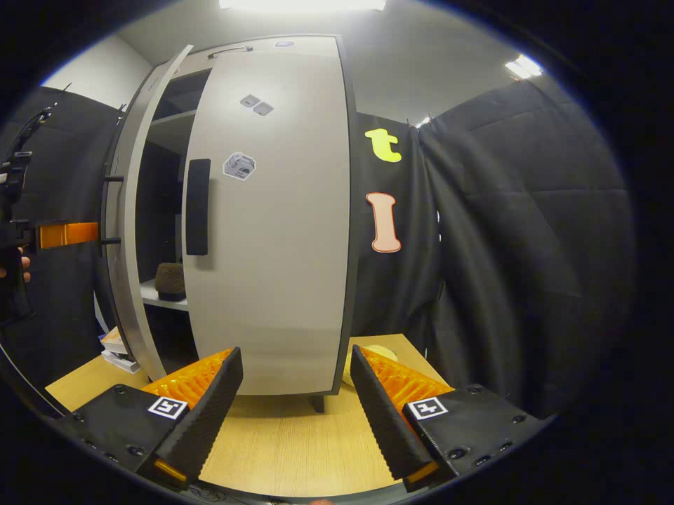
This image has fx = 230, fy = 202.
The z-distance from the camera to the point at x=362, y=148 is 112.7 centimeters.
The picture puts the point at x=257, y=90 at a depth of 28.4 centimeters.
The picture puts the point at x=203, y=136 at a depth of 26.8 centimeters.
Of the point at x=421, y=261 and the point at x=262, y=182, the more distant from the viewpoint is the point at x=421, y=261.
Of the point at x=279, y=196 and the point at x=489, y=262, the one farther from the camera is the point at x=489, y=262.
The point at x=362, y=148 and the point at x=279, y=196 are 100.0 centimeters apart.
